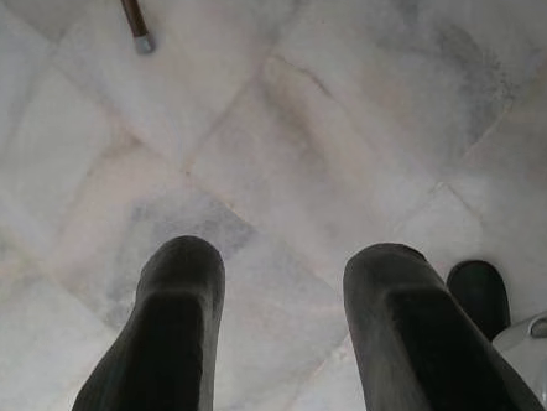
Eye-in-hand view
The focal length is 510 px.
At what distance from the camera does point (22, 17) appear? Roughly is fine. 0.74 meters.
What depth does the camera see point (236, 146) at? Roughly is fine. 0.67 meters.
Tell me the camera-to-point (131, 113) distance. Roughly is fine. 0.70 meters.
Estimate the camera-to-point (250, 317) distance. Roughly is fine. 0.66 meters.
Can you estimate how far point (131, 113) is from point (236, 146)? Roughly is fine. 0.16 meters.
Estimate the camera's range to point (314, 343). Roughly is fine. 0.65 meters.
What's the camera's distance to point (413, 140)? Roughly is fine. 0.63 meters.
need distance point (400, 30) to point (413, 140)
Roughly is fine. 0.14 meters.
